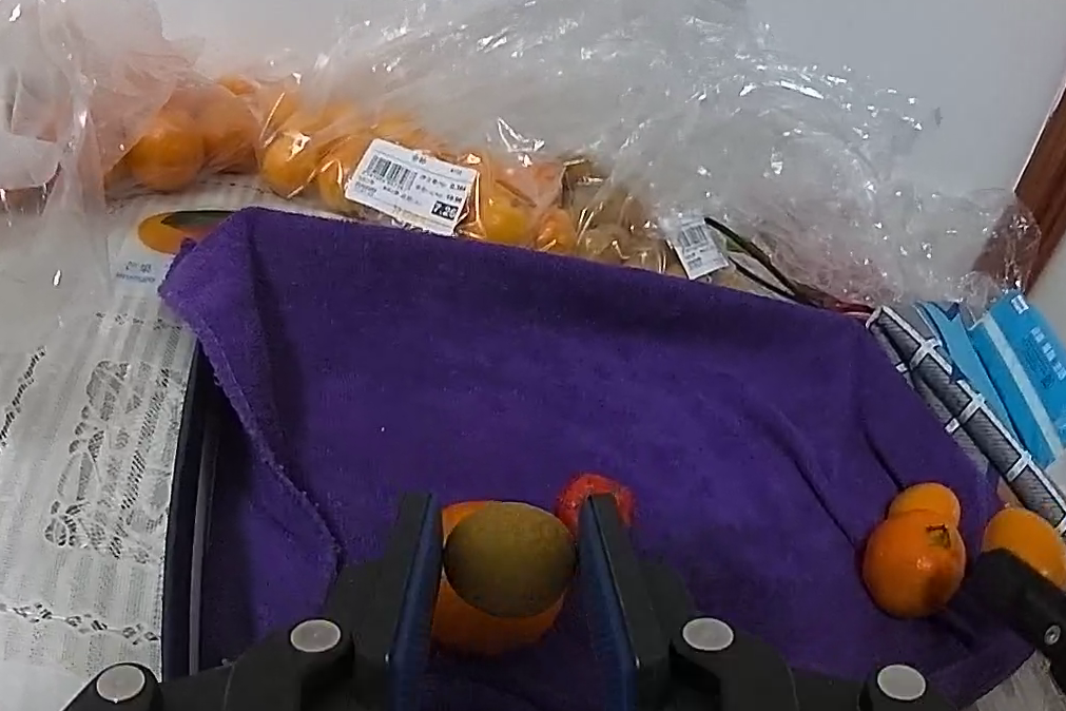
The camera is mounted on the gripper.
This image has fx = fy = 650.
Does sliding the purple towel located at (381, 364) across to the brown-green kiwi bring it closer to the camera or take it farther from the camera? Closer
width of the brown-green kiwi more than 54 mm? Write 1 for yes and 0 for no. 0
